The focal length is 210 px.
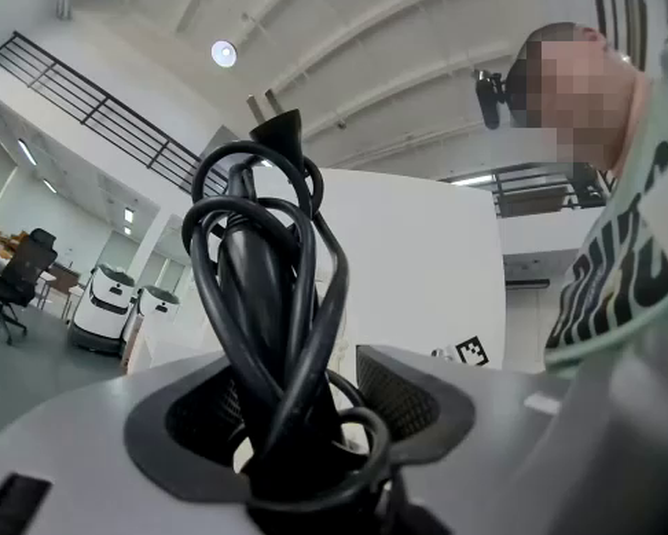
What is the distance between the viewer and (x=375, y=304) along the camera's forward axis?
1146 millimetres

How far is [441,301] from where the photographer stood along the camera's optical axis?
973 mm

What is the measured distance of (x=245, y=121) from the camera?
4.15 m

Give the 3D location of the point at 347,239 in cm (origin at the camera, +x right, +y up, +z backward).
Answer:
(9.3, 18.9, -144.0)

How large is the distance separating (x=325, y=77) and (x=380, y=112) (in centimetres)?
156.7

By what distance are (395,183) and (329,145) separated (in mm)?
5017

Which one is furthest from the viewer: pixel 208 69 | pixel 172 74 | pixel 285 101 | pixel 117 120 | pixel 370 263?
pixel 285 101

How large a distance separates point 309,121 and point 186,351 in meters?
5.92

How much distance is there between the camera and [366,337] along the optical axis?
110.0 cm

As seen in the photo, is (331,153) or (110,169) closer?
(110,169)

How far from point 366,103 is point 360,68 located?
2.758 feet

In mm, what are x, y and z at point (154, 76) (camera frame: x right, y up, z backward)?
(-3465, 3854, -2169)

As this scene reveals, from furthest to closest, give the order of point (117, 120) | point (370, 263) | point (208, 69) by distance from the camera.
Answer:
1. point (208, 69)
2. point (117, 120)
3. point (370, 263)

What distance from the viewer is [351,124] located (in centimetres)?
474.4

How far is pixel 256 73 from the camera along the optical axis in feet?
11.88

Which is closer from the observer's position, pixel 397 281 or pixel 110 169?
pixel 397 281

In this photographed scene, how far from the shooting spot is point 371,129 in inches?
189.21

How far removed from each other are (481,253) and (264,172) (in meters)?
3.06

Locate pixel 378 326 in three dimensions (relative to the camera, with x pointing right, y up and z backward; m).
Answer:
(0.236, -0.309, -1.089)

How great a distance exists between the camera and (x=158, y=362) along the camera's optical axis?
1.21 meters

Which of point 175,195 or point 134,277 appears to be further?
point 175,195

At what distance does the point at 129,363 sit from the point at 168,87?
5.06 m

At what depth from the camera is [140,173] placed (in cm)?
237.1
